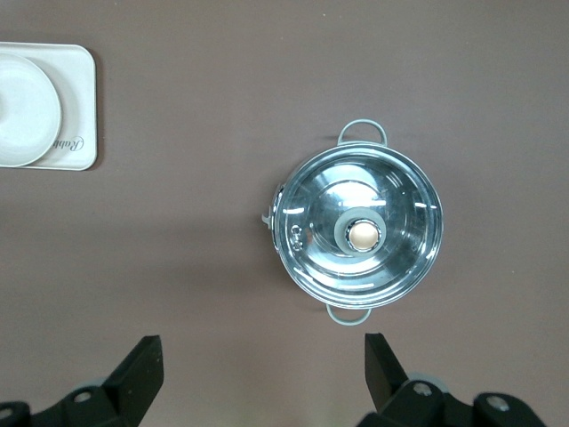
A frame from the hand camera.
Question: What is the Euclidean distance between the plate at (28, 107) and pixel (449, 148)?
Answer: Straight line: 76.6 cm.

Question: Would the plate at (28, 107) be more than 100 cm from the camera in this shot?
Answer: No.

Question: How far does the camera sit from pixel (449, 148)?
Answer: Maybe 60.0 cm.

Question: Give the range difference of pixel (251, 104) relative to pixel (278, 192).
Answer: The gap is 8.5 cm.

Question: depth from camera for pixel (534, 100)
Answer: Pixel (534, 100) sits about 58.3 cm away.

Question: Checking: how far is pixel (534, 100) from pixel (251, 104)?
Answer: About 48.8 cm.

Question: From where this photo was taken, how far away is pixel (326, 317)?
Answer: The depth is 65.1 cm.

